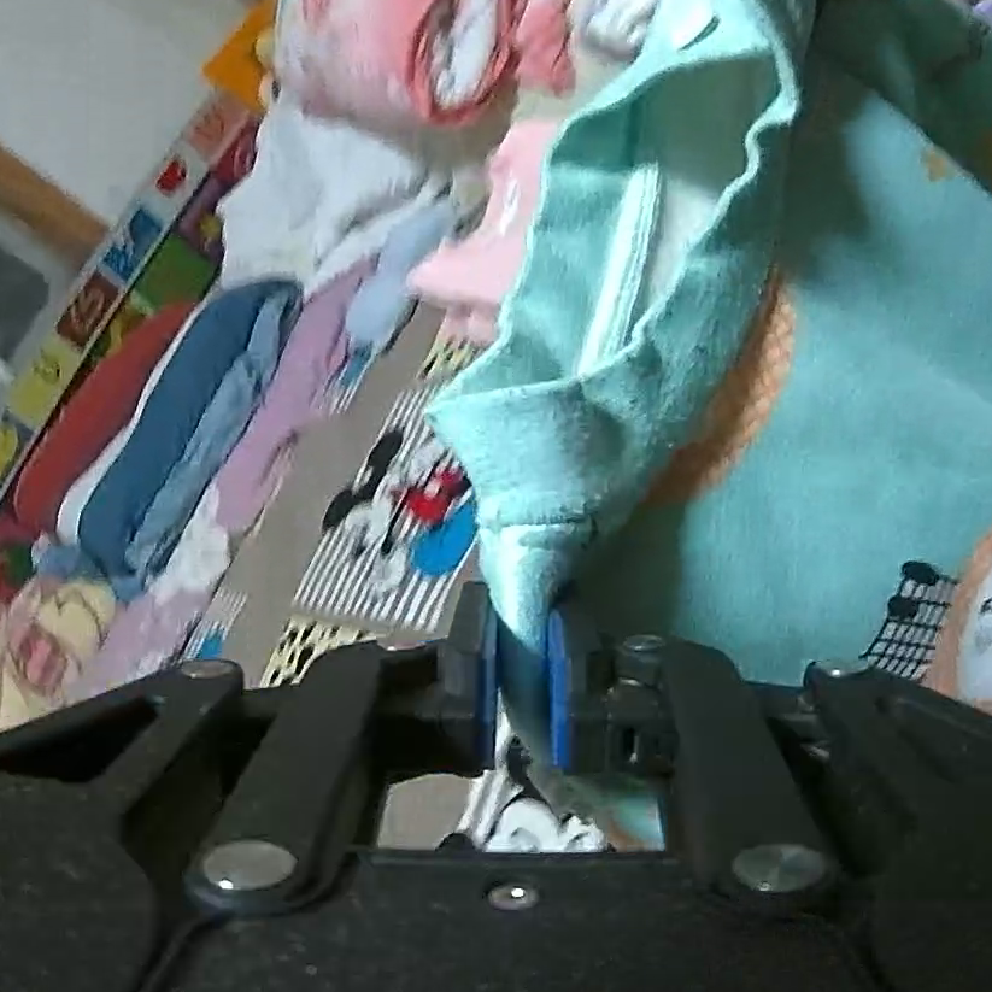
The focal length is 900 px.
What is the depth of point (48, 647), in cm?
118.9
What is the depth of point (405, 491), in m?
0.953
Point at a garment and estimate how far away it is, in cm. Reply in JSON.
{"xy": [380, 306], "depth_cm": 128.0}
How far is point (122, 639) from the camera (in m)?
1.193
